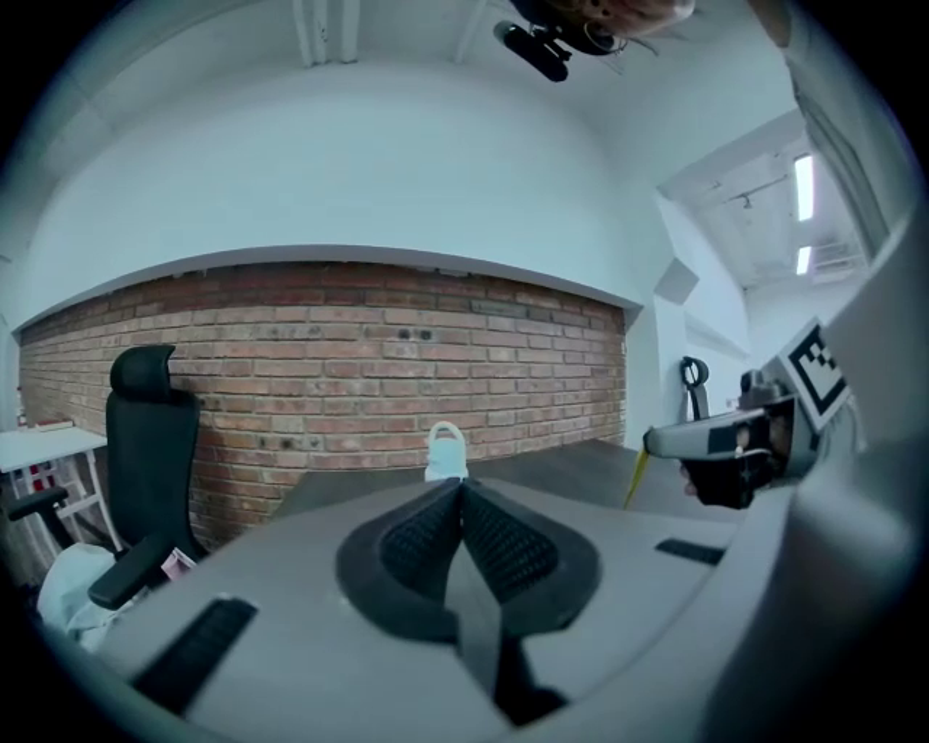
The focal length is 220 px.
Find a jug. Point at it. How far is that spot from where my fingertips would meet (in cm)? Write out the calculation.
Where the fingertips would meet: pixel (478, 471), depth: about 11.0 cm
Jug: pixel (446, 453), depth: about 39.3 cm
Forward = object depth - fingertip depth = 39.3 - 11.0 = 28.3 cm
Right of the fingertips: about -4.0 cm
Down from the fingertips: about 10.1 cm
Distance = sqrt(forward^2 + right^2 + down^2) = sqrt(28.3^2 + (-4.0)^2 + 10.1^2) = 30.3 cm
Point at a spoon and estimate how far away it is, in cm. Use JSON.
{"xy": [636, 476], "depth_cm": 16.4}
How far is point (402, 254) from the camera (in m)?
0.595
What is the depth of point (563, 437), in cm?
89.0
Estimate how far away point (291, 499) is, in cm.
41.6
